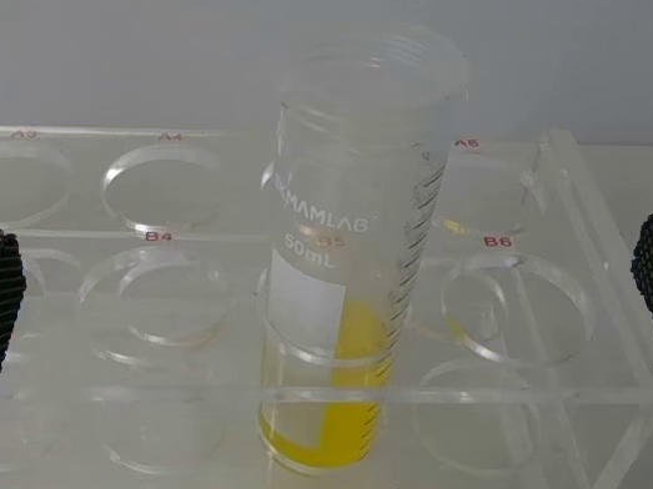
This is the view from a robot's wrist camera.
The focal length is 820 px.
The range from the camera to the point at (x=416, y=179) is 13.3 cm.
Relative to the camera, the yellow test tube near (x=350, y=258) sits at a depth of 13.8 cm.
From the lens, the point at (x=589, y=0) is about 29.9 cm away.
